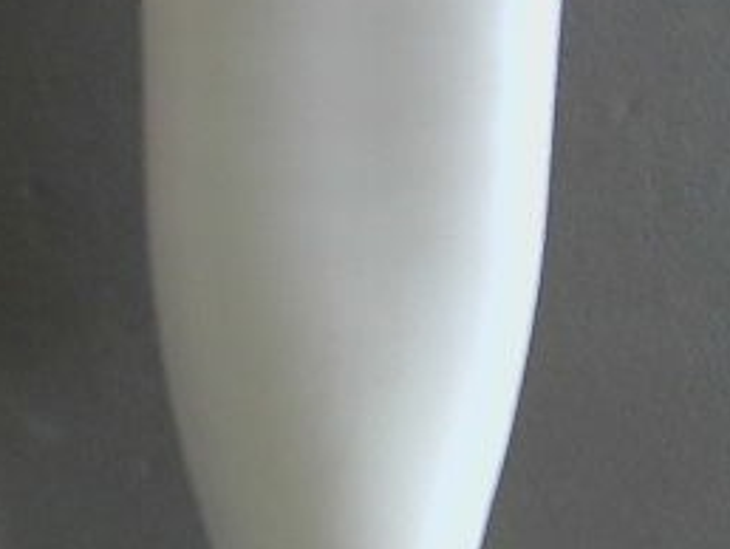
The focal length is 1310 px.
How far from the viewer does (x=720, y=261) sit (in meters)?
0.21

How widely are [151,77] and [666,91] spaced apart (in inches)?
3.33

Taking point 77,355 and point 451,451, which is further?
point 77,355

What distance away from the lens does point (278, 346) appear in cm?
14.9

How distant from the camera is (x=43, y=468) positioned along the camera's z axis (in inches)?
7.91

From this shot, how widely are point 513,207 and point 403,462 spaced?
0.03 m

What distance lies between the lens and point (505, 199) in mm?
157

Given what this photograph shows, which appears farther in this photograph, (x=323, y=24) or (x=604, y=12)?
(x=604, y=12)

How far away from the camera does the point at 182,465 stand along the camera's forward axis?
0.20m

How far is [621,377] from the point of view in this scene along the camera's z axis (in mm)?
209

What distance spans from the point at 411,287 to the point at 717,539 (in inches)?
3.55

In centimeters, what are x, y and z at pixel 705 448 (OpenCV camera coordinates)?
(5.2, 2.7, 21.3)

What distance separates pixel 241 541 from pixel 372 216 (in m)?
0.04

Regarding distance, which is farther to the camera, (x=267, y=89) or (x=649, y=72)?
(x=649, y=72)

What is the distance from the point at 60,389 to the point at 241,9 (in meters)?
0.08

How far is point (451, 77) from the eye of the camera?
152 mm

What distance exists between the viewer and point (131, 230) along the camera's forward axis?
197mm

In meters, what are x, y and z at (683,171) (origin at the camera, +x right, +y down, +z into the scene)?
(0.048, -0.016, 0.206)

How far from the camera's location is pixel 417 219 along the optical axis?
0.15m

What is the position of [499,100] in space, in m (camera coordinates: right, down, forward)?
(0.016, -0.021, 0.156)
